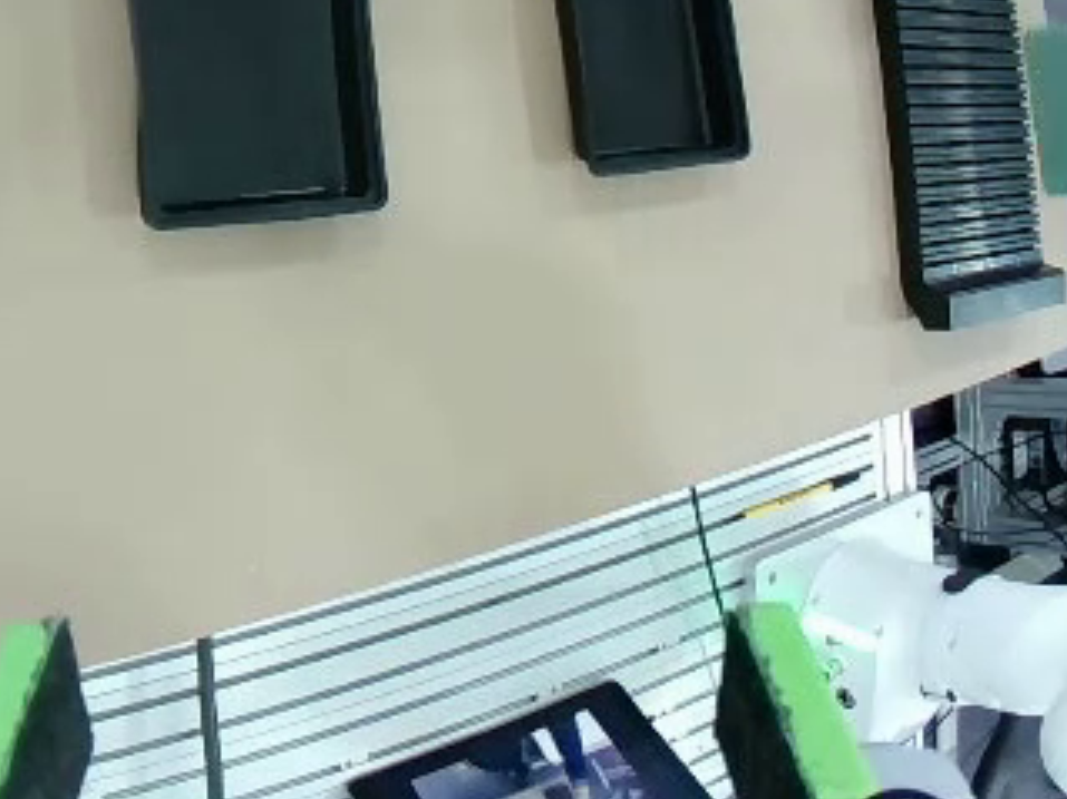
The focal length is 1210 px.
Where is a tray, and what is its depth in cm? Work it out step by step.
Pixel: (249, 8)
Edge pixels: (135, 49), (368, 31)
Apparent size = √((368 − 135)² + (49 − 31)²) = 234 px
True size ≈ 13.0 cm
Depth = focal length × true size ÷ apparent size = 1210 × 13.0 ÷ 234 = 67.2 cm
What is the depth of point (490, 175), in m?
0.727
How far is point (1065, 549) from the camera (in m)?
2.031
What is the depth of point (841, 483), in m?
1.059
